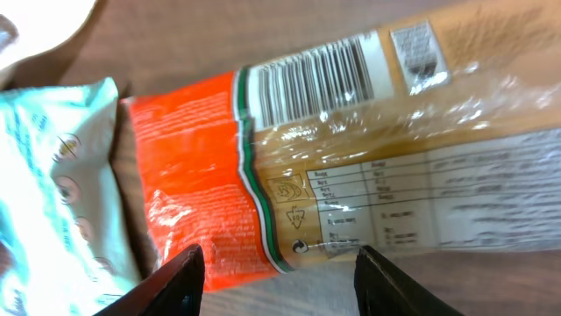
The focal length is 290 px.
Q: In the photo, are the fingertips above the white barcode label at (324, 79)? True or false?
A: false
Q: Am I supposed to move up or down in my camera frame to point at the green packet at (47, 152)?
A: up
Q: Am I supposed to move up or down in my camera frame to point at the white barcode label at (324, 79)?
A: up
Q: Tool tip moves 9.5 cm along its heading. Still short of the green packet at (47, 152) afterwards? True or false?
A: false
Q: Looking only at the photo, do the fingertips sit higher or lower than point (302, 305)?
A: higher
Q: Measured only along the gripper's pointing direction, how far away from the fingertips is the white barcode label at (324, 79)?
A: 2.5 cm
